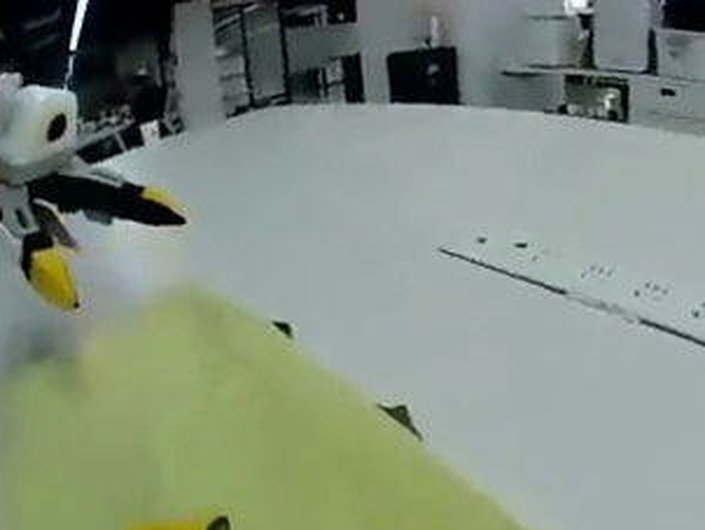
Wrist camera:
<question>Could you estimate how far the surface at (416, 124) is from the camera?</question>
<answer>96.6 centimeters.</answer>
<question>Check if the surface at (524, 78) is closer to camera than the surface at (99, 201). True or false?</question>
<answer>False.</answer>
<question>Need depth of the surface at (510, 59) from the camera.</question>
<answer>257.9 centimeters.</answer>
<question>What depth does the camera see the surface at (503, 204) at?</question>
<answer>46.9 centimeters.</answer>
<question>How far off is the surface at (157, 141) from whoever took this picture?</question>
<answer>154.7 centimeters.</answer>
